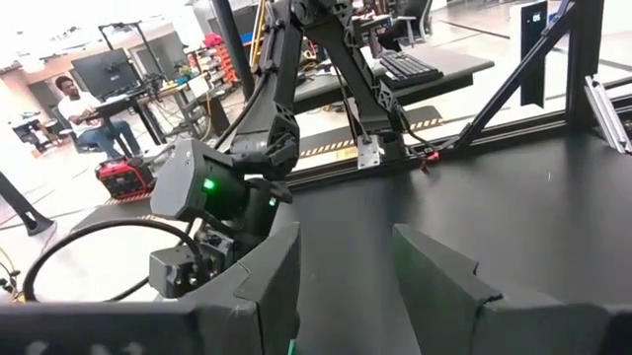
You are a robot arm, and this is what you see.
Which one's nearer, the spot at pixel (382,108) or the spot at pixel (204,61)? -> The spot at pixel (382,108) is closest.
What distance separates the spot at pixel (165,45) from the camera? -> That's 4.30 m.
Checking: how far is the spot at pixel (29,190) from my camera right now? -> Roughly 4.28 m from the viewpoint.
